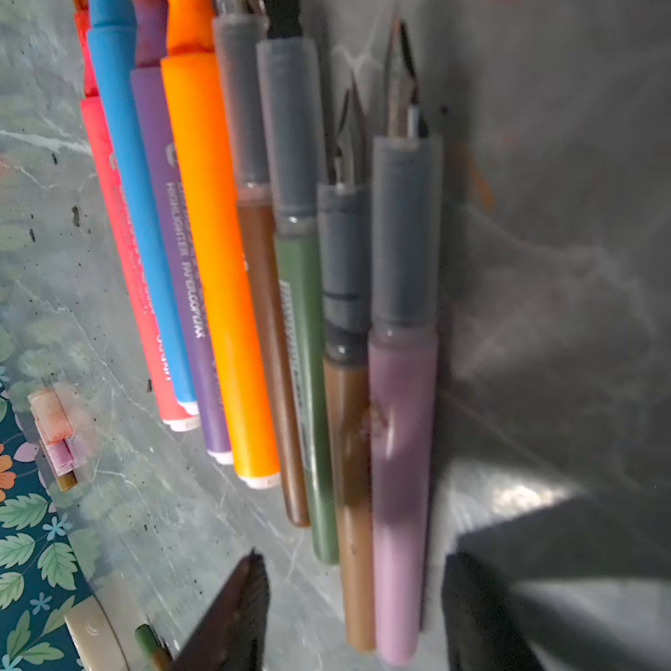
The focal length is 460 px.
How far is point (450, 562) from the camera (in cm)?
9.0
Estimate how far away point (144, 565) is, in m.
0.339
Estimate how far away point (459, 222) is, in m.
0.071
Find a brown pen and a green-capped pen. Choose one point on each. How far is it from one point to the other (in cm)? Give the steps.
Brown pen: pixel (343, 197), depth ≈ 7.4 cm
Green-capped pen: pixel (289, 52), depth ≈ 7.5 cm
Gap in the image plane ≈ 2.4 cm
Depth gap = 7.5 − 7.4 = 0.1 cm
Distance = √(gap in the image plane² + depth gap²) = √(2.4² + 0.1²) = 2.4 cm
